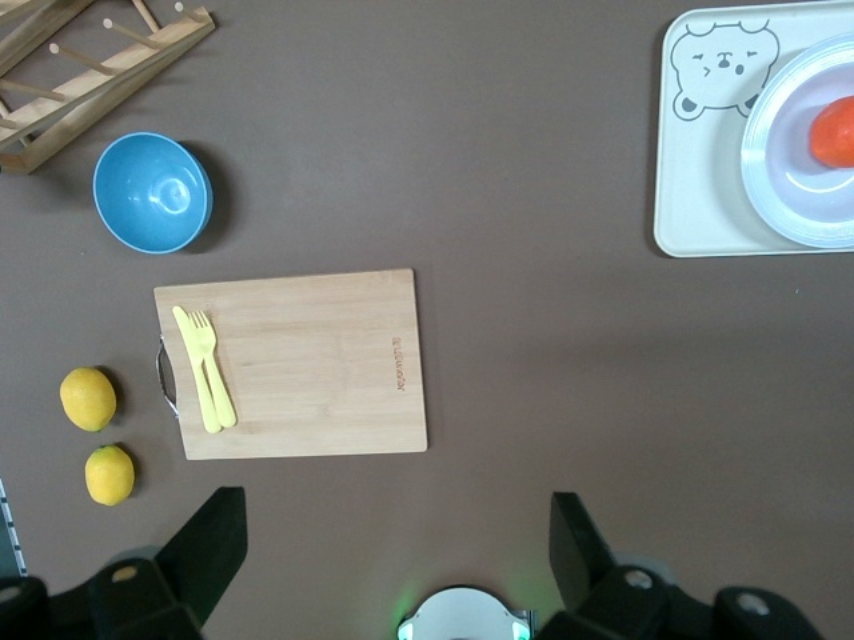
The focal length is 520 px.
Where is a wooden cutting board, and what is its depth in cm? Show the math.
Location: (318, 354)
Edges: (174, 376), (419, 359)
Span in the image = √((419 − 174)² + (376 − 359)²) = 246 px
Physical span ≈ 32.4 cm
Distance from the camera = focal length × physical span ÷ span in the image = 520 × 32.4 ÷ 246 = 68.5 cm
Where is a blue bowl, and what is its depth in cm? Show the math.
Location: (150, 186)
Edges: (112, 232), (190, 154)
Span in the image = √((190 − 112)² + (232 − 154)²) = 110 px
Physical span ≈ 12.9 cm
Distance from the camera = focal length × physical span ÷ span in the image = 520 × 12.9 ÷ 110 = 61.0 cm
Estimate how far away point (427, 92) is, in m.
0.595
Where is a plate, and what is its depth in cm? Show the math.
Location: (802, 196)
Edges: (797, 56), (797, 242)
Span in the image = 242 − 56 = 186 px
Physical span ≈ 20.2 cm
Distance from the camera = focal length × physical span ÷ span in the image = 520 × 20.2 ÷ 186 = 56.5 cm
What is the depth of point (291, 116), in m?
0.609
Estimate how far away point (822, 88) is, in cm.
57.0
